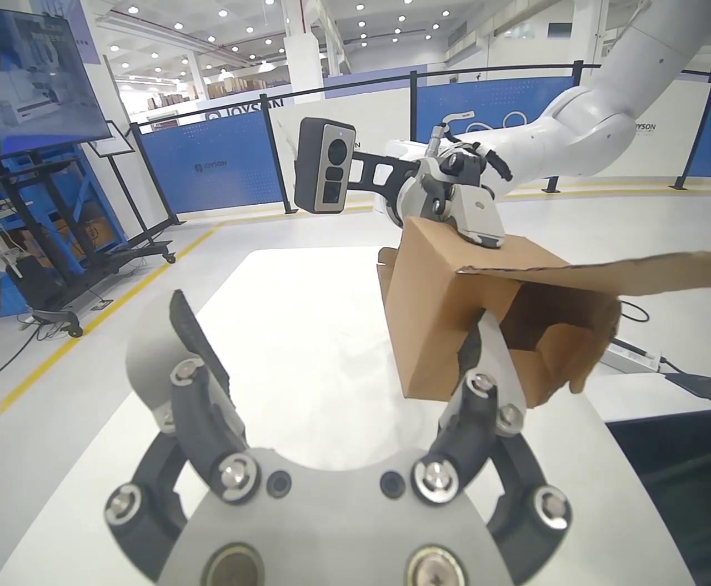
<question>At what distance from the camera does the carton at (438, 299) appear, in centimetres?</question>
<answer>11</answer>
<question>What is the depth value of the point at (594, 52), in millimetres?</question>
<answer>3541</answer>
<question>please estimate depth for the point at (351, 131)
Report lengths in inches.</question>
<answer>8</answer>
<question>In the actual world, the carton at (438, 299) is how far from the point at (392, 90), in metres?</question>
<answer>3.02</answer>
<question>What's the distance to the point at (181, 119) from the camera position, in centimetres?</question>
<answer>283</answer>
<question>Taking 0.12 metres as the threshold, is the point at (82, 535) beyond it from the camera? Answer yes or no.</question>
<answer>yes</answer>
